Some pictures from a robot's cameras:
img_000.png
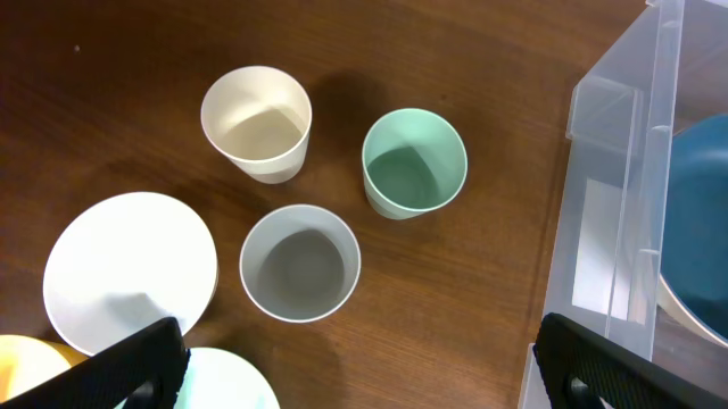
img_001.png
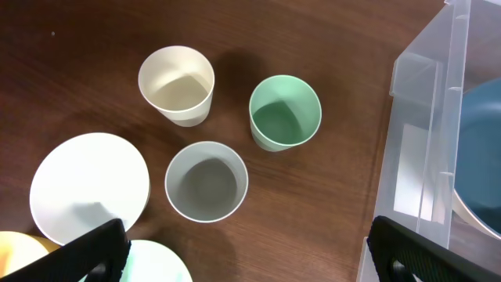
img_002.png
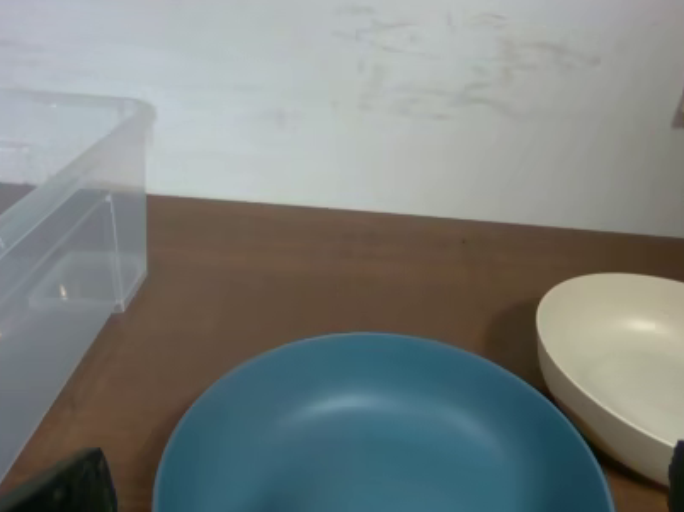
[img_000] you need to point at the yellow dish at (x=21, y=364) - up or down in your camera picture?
Aiming the end effector at the yellow dish at (x=21, y=364) requires, in the camera image, a move down.
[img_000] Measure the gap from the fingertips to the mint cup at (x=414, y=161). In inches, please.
Straight-line range from the fingertips to the mint cup at (x=414, y=161): 10.3 in.
